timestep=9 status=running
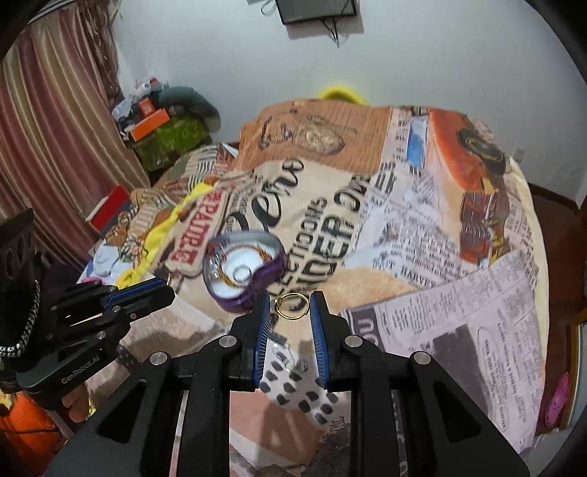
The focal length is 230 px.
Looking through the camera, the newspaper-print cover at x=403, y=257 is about 22.6 centimeters away.
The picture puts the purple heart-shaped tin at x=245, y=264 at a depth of 26.3 centimeters.
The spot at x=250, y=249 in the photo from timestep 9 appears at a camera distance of 27.6 centimeters.
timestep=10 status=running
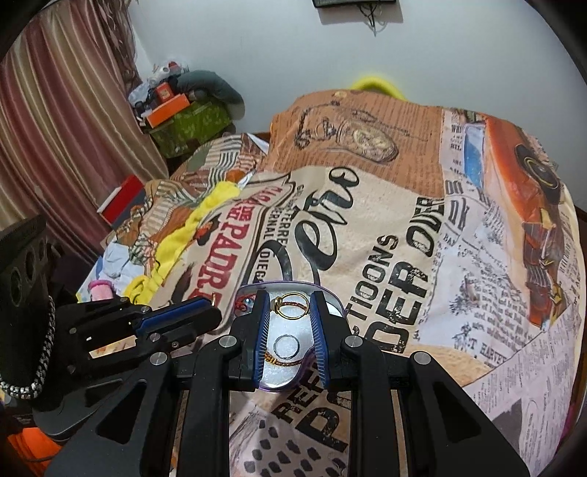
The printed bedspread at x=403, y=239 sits 21.6 centimeters from the camera.
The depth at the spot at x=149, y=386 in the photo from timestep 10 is 5.2 centimeters.
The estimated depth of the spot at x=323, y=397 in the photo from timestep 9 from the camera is 14.5 centimeters.
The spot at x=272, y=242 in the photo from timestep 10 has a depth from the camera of 26.1 centimeters.
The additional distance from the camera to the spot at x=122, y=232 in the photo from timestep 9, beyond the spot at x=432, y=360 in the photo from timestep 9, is 69.4 centimeters.
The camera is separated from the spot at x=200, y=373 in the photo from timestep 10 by 6.1 centimeters.
